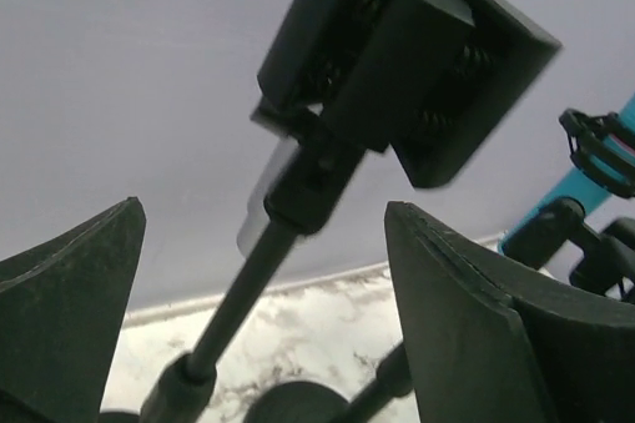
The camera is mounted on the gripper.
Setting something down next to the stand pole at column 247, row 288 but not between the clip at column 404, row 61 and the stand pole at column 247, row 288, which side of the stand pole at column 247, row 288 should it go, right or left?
left
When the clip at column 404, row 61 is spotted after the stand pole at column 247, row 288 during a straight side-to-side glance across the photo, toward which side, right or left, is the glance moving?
right
